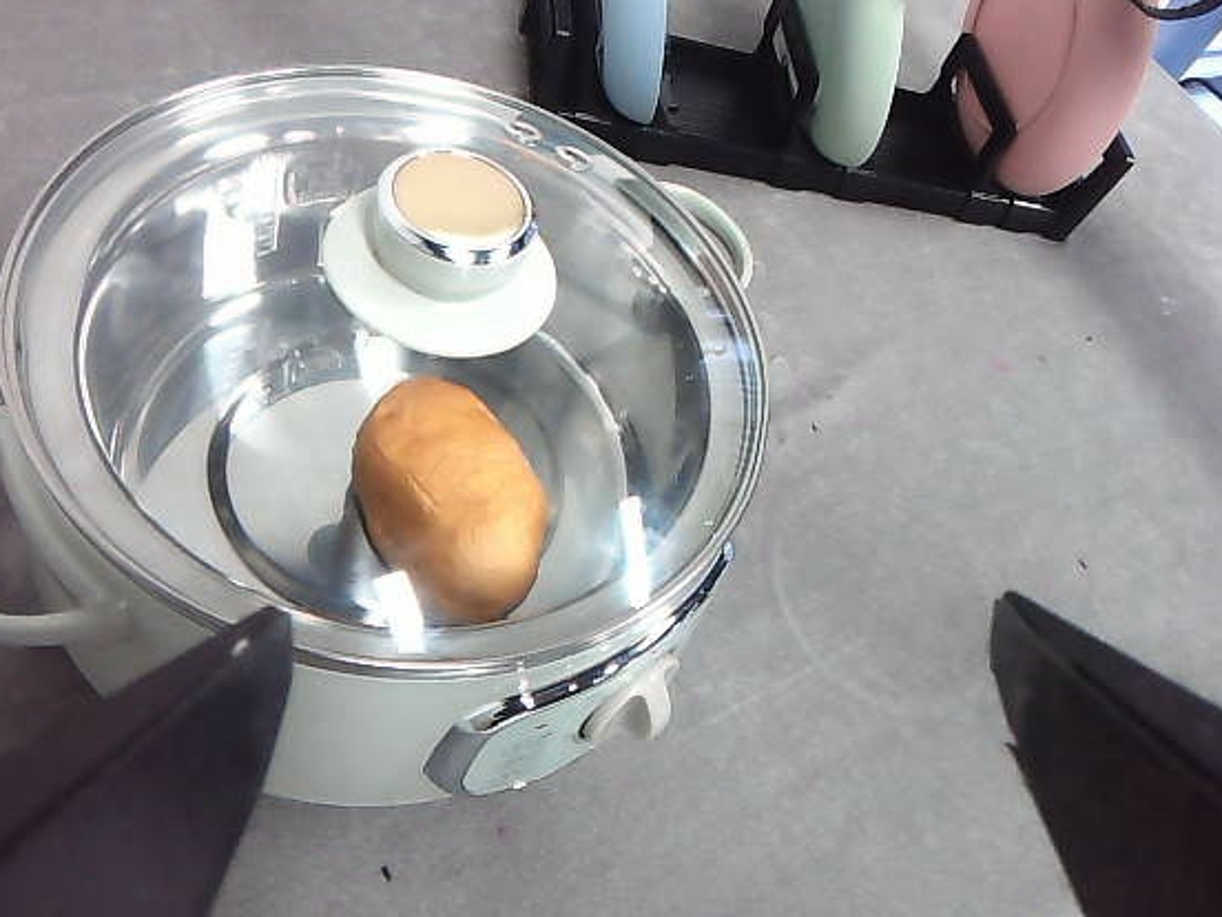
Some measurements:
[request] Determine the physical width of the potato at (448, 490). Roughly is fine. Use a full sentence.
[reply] The real-world width of the potato at (448, 490) is close to 82 mm.
